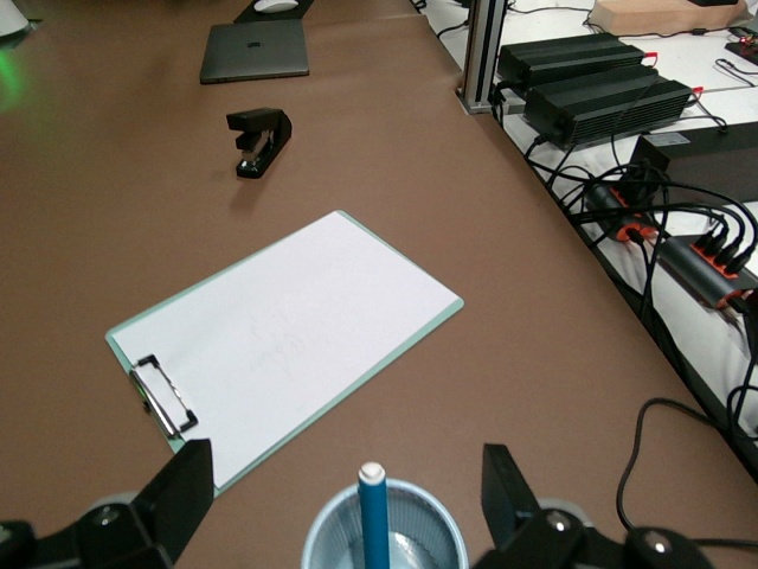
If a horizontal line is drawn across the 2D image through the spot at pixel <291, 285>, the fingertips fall below it.
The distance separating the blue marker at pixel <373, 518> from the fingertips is 0.115 m.
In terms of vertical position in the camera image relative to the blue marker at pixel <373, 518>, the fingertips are further up.
